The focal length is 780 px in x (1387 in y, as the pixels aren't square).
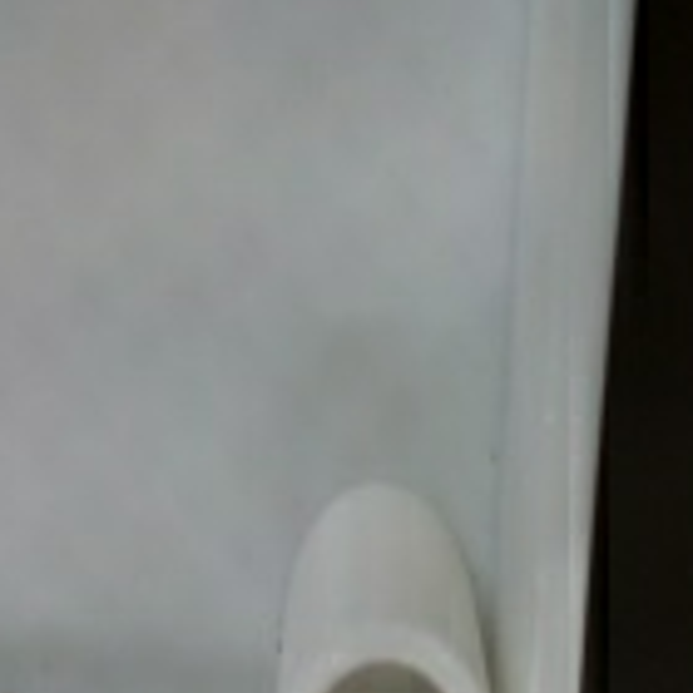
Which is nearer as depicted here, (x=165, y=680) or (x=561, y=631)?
(x=561, y=631)

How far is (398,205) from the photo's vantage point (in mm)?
122

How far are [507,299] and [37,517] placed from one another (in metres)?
0.080

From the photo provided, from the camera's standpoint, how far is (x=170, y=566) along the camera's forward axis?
0.432ft

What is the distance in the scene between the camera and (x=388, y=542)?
4.66 inches

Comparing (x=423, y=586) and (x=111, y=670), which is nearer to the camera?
(x=423, y=586)

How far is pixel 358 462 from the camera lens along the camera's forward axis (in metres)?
0.128

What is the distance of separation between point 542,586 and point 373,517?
0.086 feet

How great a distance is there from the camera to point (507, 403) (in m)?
0.127

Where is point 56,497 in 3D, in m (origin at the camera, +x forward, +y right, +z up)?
(0.129, -0.049, -0.014)

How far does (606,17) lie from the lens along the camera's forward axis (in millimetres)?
116

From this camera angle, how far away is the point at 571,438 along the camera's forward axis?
0.110m

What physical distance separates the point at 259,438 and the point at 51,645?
4.3cm

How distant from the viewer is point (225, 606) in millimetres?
133

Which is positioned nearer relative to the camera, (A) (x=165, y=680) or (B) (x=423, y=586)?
(B) (x=423, y=586)

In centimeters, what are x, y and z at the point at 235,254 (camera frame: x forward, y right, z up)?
(12.3, -1.8, 0.8)

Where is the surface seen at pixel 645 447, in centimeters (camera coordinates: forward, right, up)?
(13.3, 4.9, -0.9)

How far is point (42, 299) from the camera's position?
0.123 metres

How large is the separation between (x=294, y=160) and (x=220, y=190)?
0.012 m

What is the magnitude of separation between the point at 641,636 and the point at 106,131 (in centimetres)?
10.2
